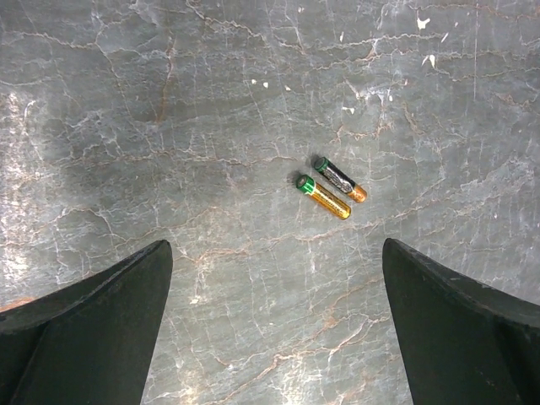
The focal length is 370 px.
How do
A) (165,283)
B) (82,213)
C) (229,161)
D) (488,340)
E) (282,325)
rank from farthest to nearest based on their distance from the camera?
(282,325), (229,161), (82,213), (165,283), (488,340)

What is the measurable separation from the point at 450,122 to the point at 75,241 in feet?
0.845

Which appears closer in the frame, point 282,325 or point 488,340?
point 488,340

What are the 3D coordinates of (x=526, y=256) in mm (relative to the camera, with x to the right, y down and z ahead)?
(257, 55, 356)

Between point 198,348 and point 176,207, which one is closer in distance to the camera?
point 176,207

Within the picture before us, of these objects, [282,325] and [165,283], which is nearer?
[165,283]

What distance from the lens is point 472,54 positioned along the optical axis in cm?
25.8

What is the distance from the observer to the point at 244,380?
0.820 feet

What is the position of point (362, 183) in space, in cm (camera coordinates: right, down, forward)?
(6.3, -1.3, 24.7)

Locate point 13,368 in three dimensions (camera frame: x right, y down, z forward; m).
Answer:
(-0.043, 0.028, 0.062)

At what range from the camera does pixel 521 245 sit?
1.135 ft

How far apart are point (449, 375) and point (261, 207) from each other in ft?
0.479

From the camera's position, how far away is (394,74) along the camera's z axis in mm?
235

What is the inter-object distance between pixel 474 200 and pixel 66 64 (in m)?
0.301

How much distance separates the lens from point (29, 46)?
0.514 ft

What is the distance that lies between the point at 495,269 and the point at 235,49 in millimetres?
311

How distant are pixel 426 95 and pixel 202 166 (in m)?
0.163

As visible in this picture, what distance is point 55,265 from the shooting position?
183 mm

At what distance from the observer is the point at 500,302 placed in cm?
8.2

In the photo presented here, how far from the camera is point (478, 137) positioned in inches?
11.13

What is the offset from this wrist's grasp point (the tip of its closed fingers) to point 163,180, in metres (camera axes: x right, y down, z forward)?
(-0.059, -0.031, 0.044)

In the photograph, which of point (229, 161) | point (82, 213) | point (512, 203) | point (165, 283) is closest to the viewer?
point (165, 283)

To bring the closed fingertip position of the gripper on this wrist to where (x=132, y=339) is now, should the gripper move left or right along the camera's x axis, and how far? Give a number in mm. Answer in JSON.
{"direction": "left", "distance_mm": 44}

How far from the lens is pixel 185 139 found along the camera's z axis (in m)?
0.193

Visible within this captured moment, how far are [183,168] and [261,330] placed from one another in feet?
0.398

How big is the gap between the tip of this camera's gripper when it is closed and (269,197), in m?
0.076

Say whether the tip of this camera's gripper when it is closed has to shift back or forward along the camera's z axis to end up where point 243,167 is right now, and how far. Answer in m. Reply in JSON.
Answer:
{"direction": "forward", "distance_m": 0.060}
